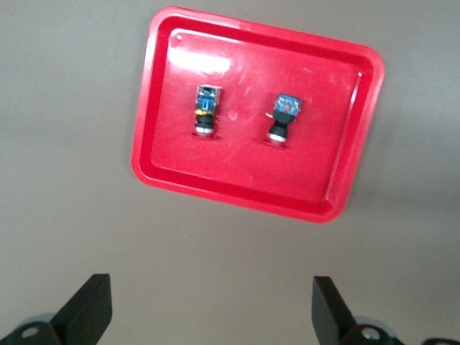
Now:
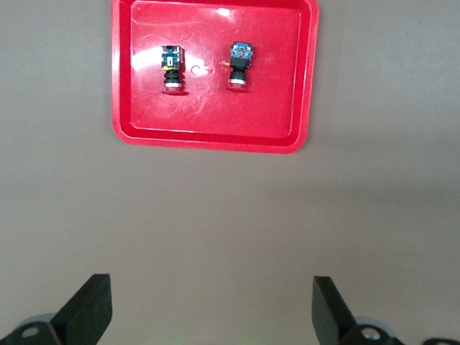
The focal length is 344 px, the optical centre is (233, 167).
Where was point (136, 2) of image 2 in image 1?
[177, 30]
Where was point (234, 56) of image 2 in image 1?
[279, 109]
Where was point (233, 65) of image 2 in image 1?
[276, 119]
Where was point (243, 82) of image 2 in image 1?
[283, 139]
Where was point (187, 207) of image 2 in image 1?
[198, 257]
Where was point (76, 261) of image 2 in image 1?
[71, 292]
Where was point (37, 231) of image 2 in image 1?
[34, 255]
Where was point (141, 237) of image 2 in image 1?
[144, 280]
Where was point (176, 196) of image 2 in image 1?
[188, 245]
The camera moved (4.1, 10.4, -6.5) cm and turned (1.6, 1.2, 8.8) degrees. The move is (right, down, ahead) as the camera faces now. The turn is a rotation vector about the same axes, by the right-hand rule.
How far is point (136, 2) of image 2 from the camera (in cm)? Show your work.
In image 1: (177, 30)
Lens distortion: small
Without the rotation = (177, 30) rotated by (-1.6, -1.2, -8.8) degrees = (151, 51)
Disparity in y = 51 − 2 = 49 px
Pixels from centre = 51 − 167 = -116 px
Depth = (focal length × move down − pixels from centre × move ahead) / disparity = (344 × 10.4 − (-116) × (-6.5)) / 49 = (3577.6 − 754) / 49 = 2823.6 / 49 = 57.6 cm
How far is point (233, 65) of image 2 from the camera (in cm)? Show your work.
In image 1: (276, 119)
Lens distortion: small
Without the rotation = (276, 119) rotated by (-1.6, -1.2, -8.8) degrees = (262, 123)
Disparity in y = 123 − 65 = 58 px
Pixels from centre = 123 − 167 = -44 px
Depth = (focal length × move down − pixels from centre × move ahead) / disparity = (344 × 10.4 − (-44) × (-6.5)) / 58 = (3577.6 − 286) / 58 = 3291.6 / 58 = 56.8 cm
